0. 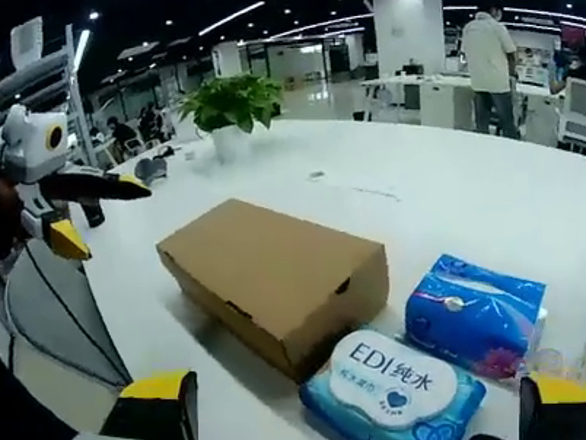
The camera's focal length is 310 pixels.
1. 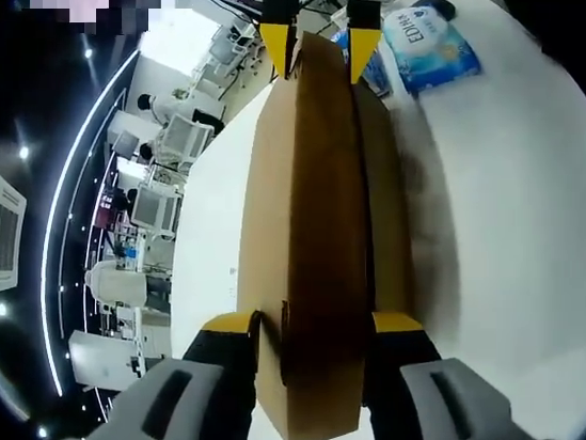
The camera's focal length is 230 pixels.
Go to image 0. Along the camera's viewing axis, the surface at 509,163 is 66 centimetres out.
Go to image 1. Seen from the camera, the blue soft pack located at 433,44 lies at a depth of 14 centimetres.
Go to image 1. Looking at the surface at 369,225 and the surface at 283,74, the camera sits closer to the surface at 369,225.
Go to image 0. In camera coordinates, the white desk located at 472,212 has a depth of 50 centimetres.
